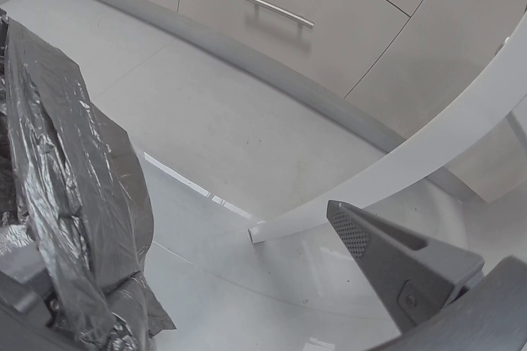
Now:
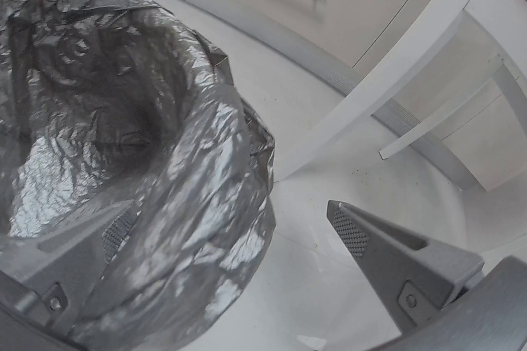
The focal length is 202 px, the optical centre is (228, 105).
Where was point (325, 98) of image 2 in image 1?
[314, 128]
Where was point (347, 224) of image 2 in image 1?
on the gripper
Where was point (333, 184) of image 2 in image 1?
[324, 231]
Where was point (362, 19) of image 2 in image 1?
[354, 47]
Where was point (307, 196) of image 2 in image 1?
[296, 250]
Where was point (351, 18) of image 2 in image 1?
[341, 46]
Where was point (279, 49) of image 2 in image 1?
[263, 77]
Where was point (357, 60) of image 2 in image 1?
[349, 90]
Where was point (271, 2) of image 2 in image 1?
[250, 31]
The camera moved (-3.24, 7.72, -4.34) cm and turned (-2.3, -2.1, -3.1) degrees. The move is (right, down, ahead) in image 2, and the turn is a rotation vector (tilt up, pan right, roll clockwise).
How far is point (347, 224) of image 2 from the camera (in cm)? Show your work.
In image 1: it moves with the camera, so can't triangulate
Estimated depth ≈ 7.0 cm
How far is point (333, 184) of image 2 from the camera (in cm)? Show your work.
In image 1: (324, 231)
Lens distortion: too large to triangulate
Estimated depth ≈ 37.8 cm
